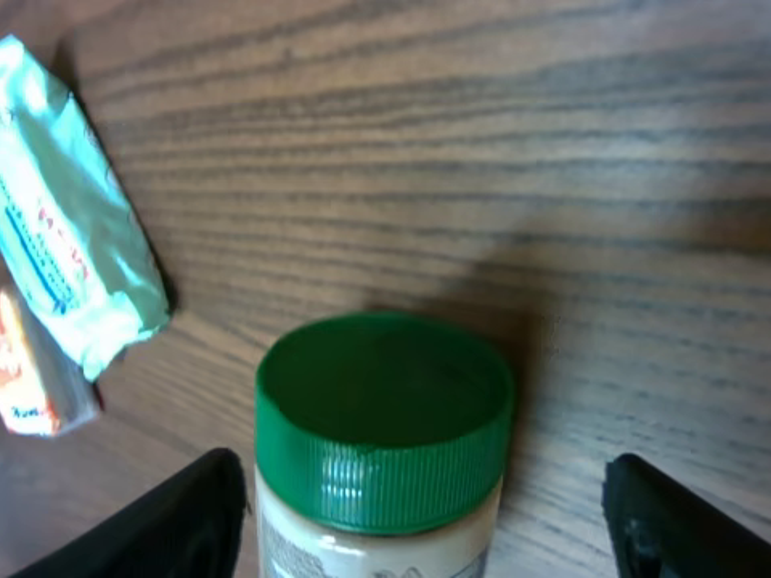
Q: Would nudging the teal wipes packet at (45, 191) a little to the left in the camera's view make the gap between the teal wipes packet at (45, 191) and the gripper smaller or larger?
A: Larger
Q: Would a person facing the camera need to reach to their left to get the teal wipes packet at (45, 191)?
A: No
